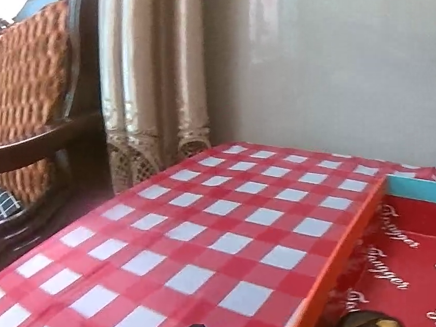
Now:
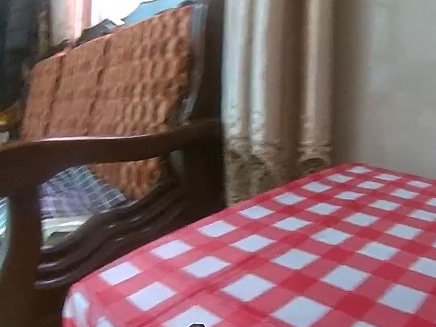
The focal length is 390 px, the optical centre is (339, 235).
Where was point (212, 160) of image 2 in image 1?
[99, 154]
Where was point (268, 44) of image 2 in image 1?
[136, 30]
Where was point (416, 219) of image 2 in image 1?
[282, 200]
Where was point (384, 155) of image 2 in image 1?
[267, 129]
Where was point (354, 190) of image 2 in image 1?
[224, 174]
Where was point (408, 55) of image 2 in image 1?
[283, 24]
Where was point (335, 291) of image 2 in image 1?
[177, 297]
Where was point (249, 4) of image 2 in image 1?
out of view
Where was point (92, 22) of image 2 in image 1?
out of view
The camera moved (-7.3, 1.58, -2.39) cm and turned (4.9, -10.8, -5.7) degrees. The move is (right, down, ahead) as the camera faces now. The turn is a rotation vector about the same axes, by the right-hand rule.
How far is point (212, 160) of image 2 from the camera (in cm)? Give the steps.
Same point in image 1: (99, 154)
Lens distortion: too large to triangulate
Estimated depth ≈ 75.9 cm
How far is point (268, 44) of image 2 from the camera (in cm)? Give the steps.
Same point in image 1: (136, 30)
Lens distortion: too large to triangulate
Estimated depth ≈ 60.8 cm
